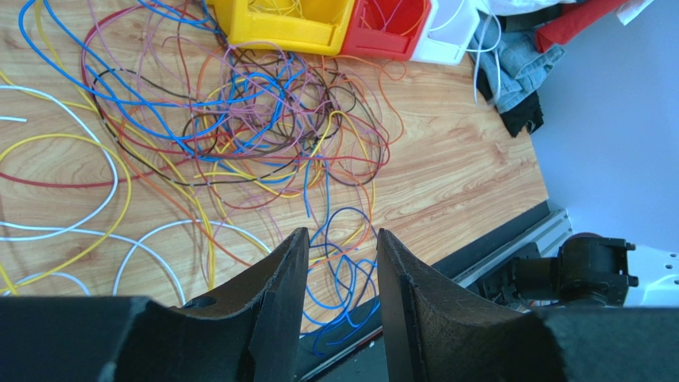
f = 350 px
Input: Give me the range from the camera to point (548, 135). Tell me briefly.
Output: Depth: 727 millimetres.
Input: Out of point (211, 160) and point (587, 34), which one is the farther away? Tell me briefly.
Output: Point (587, 34), by depth.
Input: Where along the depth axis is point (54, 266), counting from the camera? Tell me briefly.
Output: Close to 208 millimetres.
